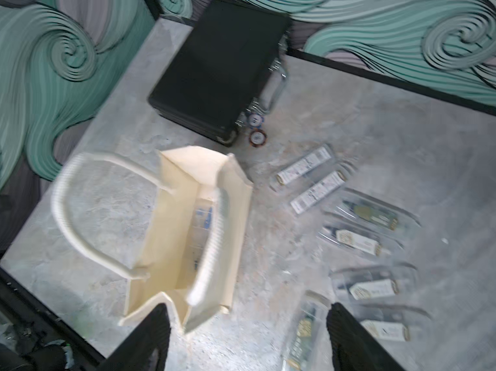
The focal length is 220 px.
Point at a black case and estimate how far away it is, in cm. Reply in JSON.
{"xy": [218, 71], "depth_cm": 47.2}
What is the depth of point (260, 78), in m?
0.47
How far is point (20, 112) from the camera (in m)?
0.47
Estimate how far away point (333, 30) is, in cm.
47.8
